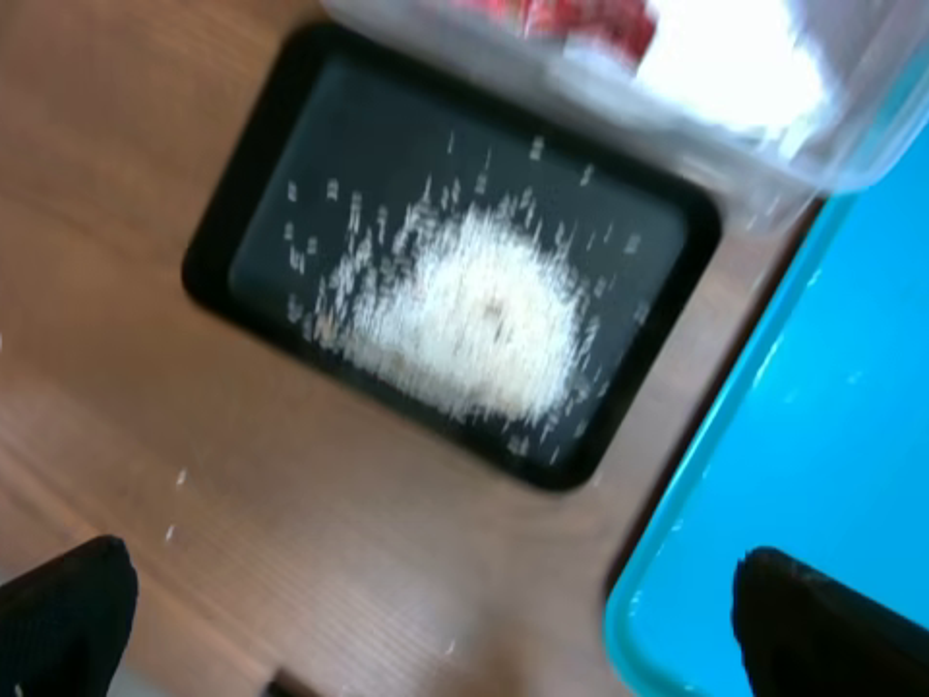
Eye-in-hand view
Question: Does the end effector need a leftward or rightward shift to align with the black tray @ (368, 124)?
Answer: left

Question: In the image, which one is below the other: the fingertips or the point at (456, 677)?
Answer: the point at (456, 677)

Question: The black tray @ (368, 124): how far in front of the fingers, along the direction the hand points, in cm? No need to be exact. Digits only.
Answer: 34

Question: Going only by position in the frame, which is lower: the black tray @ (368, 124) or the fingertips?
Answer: the fingertips

